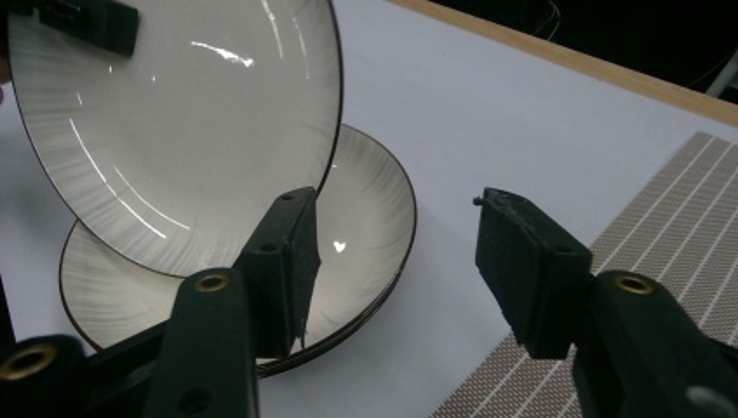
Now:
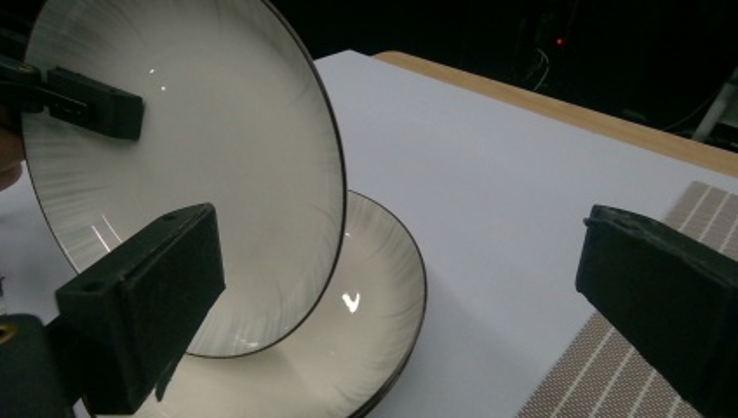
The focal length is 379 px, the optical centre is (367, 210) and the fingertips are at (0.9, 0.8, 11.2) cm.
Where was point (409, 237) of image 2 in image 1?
[402, 172]
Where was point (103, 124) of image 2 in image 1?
[96, 34]
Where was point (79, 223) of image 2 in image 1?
[64, 143]
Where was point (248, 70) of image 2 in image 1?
out of view
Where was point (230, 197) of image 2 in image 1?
[225, 120]
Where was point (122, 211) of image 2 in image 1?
[113, 133]
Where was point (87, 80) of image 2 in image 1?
out of view
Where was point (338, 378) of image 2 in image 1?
[324, 304]
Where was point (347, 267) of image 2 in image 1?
[336, 204]
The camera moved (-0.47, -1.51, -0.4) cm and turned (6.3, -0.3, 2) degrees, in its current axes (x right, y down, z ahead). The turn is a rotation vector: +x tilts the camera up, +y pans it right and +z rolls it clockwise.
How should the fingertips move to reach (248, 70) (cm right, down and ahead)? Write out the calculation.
Same point in image 1: out of view, so can't triangulate
Depth by eye ≈ 16.5 cm
Right of the camera = (x - centre x) · depth / focal length = (248 - 367) · 16.5 / 379 = -5.2 cm
Down from the camera = (y - centre y) · depth / focal length = (70 - 210) · 16.5 / 379 = -6.1 cm
Offset = (right, down, depth) - fingertips = (-5.2, -6.1, 16.5) - (0.9, 0.8, 11.2) = (-6.1, -6.9, 5.3) cm
Between the fingers? no
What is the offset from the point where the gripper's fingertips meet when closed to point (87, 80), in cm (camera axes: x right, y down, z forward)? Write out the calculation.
Same point in image 1: out of view, so can't triangulate
Depth by eye ≈ 17.5 cm
Right of the camera ≈ -13.1 cm
Down from the camera ≈ -6.0 cm
Offset = (right, down, depth) - fingertips = (-13.1, -6.0, 17.5) - (0.9, 0.8, 11.2) = (-14.0, -6.8, 6.3) cm
Between the fingers? no
